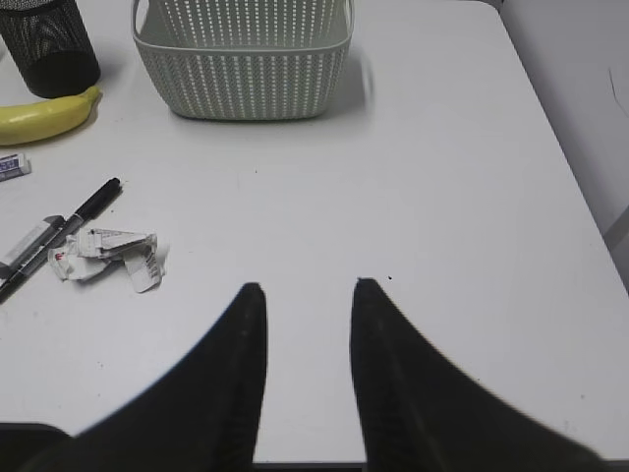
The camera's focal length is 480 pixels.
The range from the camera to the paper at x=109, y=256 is 367 mm.
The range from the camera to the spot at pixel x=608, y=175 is 452 mm.
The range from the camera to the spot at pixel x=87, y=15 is 604 mm.
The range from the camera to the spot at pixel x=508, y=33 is 634 mm.
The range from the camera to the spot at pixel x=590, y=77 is 505 mm.
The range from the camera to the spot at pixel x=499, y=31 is 604 mm.
